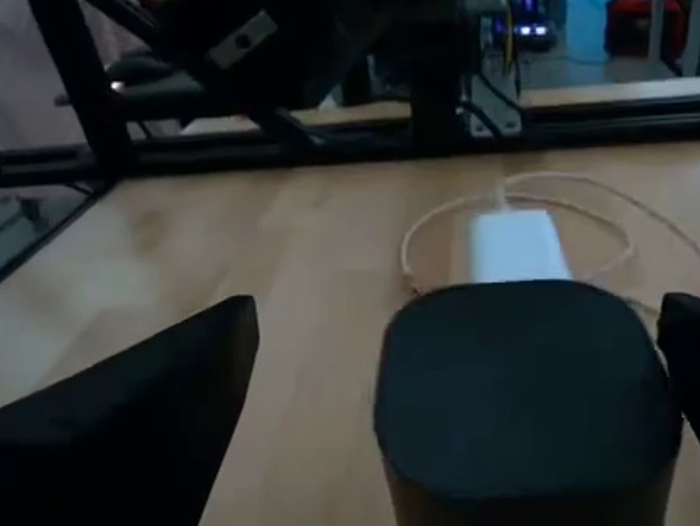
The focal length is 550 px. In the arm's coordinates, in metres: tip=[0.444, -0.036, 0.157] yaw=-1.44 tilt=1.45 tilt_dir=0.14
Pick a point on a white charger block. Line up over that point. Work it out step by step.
White charger block: pixel (516, 247)
Going straight down, the gripper lands at: (457, 344)
Error right in the picture: about 0.020 m
Error up in the picture: about 0.043 m
Picture right, in the arm's axes = (cos(yaw), sin(yaw)) = (cos(-1.44), sin(-1.44)) = (0.130, -0.991)
Picture up, in the arm's axes = (-sin(yaw), cos(yaw)) = (0.991, 0.130)
Move = error right * picture right + error up * picture up = 0.020 * (0.130, -0.991) + 0.043 * (0.991, 0.130) = (0.045, -0.014) m
Target = tip + move = (0.444, -0.036) + (0.045, -0.014) = (0.489, -0.050) m
Distance to move = sqrt(0.045^2 + (-0.014)^2) = 0.047 m
Lined up to begin with (within 0.02 m)? 0.047 >= 0.02, so no
